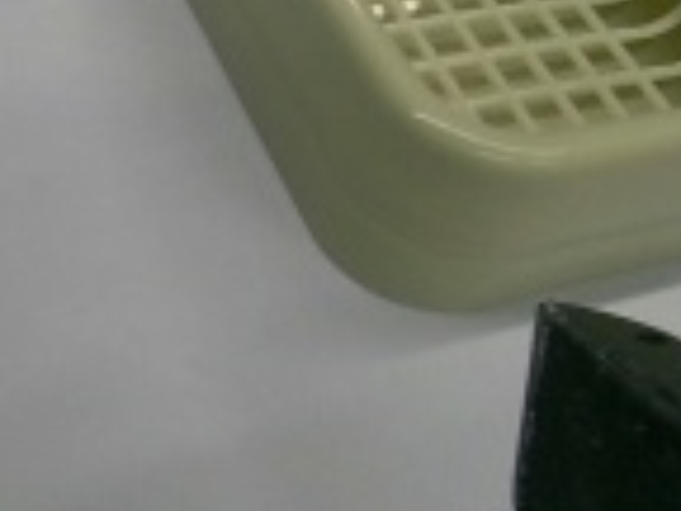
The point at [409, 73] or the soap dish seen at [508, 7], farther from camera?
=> The soap dish seen at [508, 7]
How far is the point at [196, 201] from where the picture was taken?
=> 172 mm
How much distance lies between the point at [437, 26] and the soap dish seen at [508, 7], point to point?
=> 16 mm
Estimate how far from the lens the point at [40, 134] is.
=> 171 mm
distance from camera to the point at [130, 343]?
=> 151 mm
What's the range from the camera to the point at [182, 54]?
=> 192 mm
